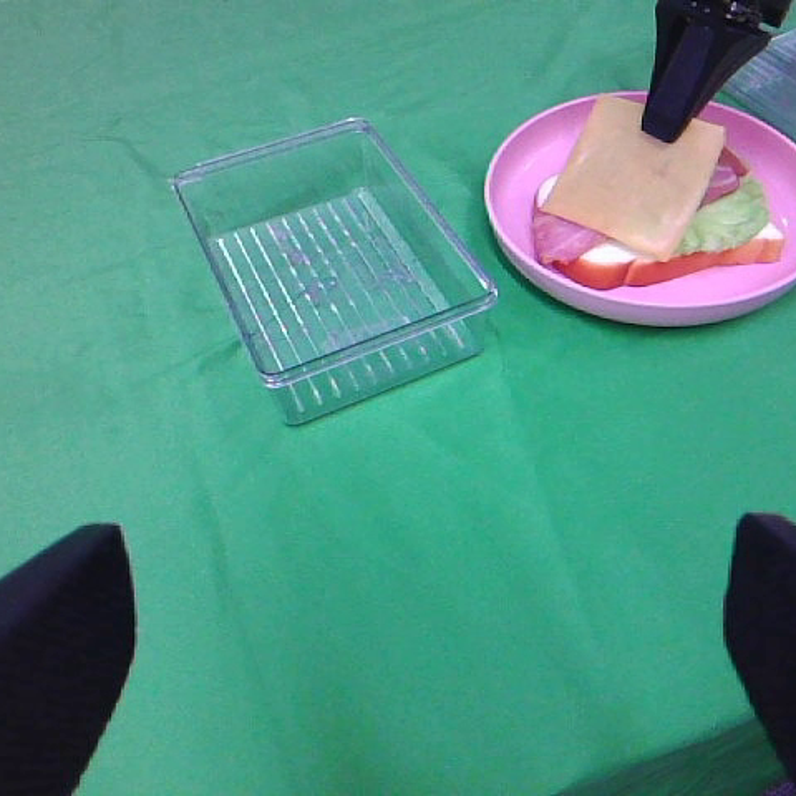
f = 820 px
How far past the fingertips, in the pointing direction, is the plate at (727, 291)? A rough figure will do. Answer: 14 inches
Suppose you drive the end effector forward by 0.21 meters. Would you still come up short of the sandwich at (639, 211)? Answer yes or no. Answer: yes
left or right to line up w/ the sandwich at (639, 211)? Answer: right
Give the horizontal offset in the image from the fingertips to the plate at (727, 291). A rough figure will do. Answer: right by 7 inches
